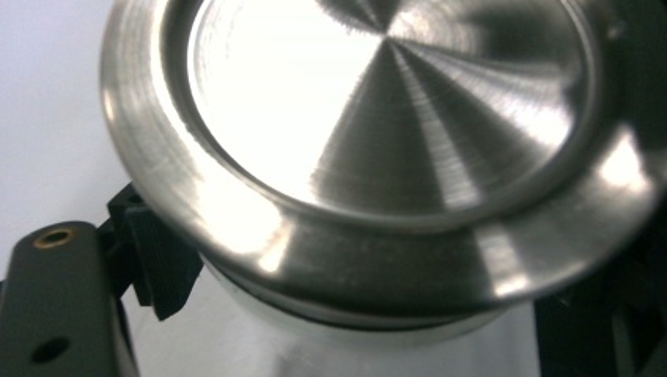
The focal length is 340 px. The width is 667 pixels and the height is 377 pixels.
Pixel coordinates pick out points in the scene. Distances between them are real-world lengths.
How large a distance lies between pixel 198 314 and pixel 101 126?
0.15 meters

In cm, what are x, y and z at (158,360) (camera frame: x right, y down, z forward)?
(-8.4, 8.2, 16.2)

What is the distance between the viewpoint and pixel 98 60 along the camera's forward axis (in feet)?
0.87

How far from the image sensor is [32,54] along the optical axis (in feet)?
0.86

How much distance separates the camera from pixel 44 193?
0.663 ft

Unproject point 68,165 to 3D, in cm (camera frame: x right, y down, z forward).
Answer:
(-16.7, -1.5, 21.4)

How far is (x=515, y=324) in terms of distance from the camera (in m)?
0.18

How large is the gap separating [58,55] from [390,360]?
1.059 feet

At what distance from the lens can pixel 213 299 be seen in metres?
0.18

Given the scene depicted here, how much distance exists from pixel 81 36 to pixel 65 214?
0.560 feet

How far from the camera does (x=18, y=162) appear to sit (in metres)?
0.21

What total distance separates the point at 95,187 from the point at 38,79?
116 millimetres

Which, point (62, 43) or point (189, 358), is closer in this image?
point (189, 358)

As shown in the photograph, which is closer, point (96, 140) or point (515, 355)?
point (515, 355)

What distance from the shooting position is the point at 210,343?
16.7cm

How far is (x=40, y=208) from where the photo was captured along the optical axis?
0.20 metres
